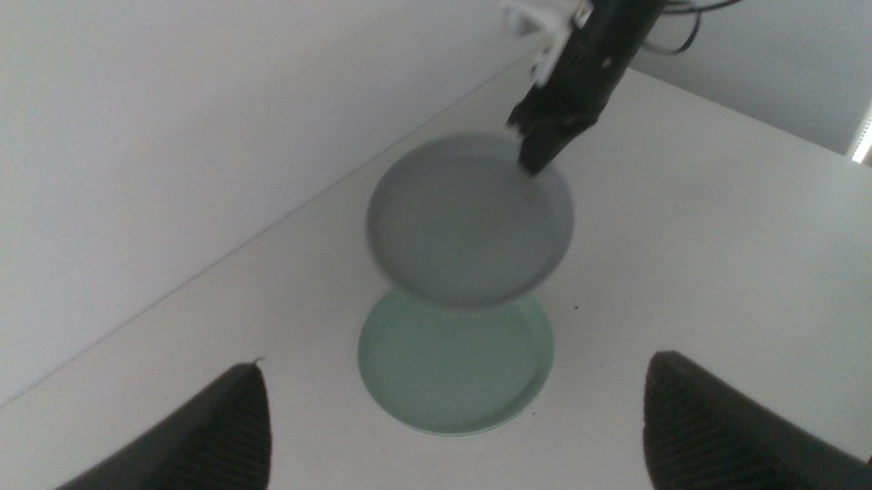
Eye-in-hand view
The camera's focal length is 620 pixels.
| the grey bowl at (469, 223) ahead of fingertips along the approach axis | 415 mm |
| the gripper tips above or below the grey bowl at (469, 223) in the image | Below |
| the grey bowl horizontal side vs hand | Right |
